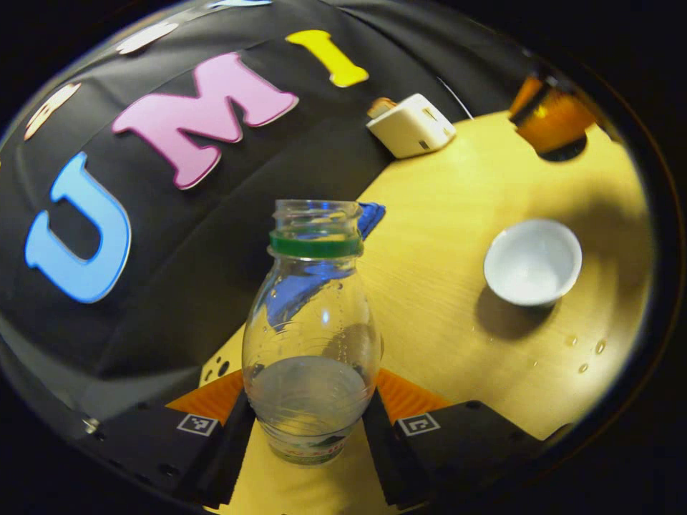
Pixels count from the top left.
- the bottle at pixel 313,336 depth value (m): 0.07
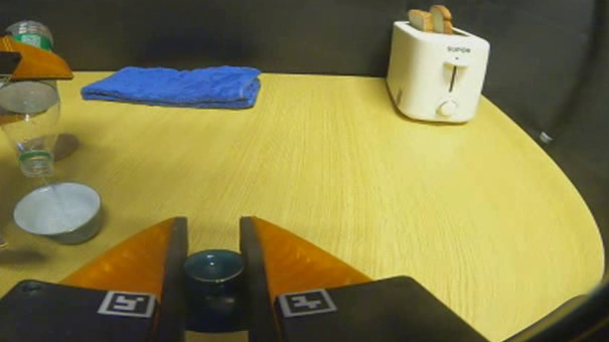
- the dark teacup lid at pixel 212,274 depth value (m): 0.11
